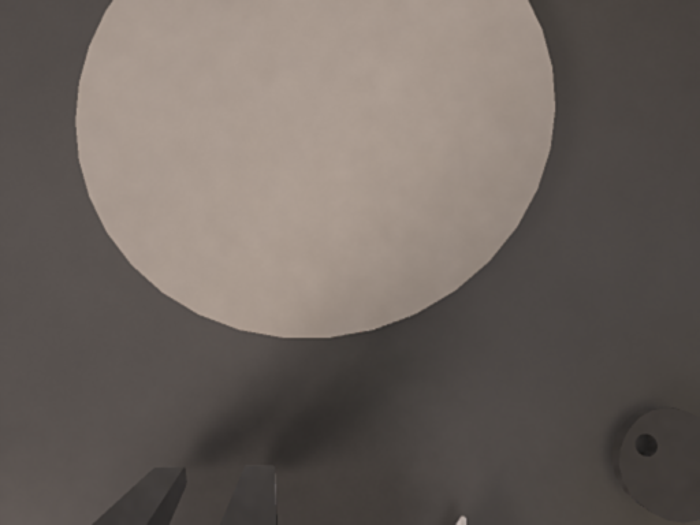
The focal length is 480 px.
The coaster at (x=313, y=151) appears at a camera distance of 99 millimeters.
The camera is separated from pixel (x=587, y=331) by 94 millimeters.
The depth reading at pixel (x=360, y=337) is 96 millimeters.
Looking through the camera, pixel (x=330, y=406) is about 94 millimeters away.
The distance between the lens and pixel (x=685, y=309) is 93 millimeters.
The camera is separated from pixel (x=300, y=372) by 96 millimeters.
